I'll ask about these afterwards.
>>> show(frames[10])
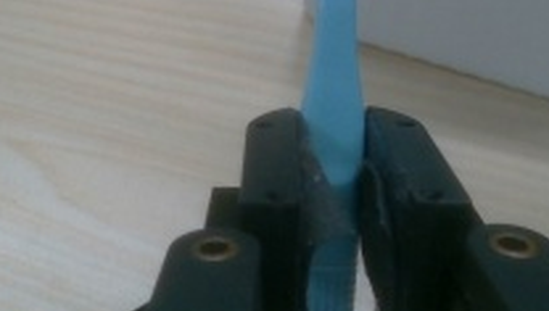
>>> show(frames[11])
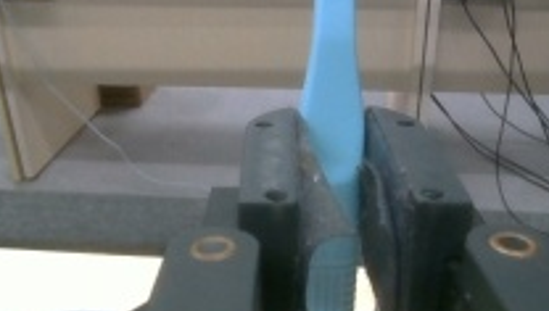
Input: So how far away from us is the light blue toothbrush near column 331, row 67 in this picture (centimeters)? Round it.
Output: 10
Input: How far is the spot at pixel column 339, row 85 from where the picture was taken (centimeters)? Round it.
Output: 10
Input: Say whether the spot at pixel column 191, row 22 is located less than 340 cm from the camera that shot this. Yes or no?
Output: yes
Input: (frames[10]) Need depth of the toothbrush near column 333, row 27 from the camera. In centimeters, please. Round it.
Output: 10
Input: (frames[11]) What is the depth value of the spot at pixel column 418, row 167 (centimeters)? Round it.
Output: 8
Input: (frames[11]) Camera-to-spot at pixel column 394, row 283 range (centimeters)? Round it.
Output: 8
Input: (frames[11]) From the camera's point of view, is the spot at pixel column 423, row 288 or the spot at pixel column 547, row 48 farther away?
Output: spot at pixel column 547, row 48
